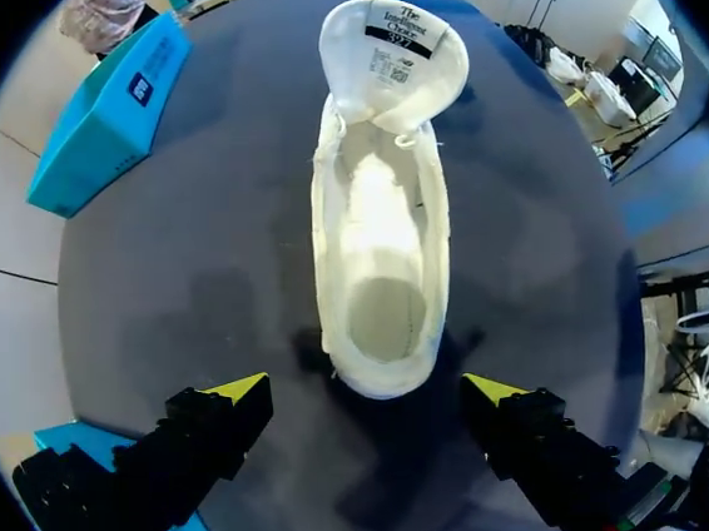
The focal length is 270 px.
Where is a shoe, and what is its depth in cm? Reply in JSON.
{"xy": [382, 222], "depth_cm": 21.4}
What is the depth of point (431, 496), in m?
0.193
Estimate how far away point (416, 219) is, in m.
0.213
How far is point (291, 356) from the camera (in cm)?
21.9
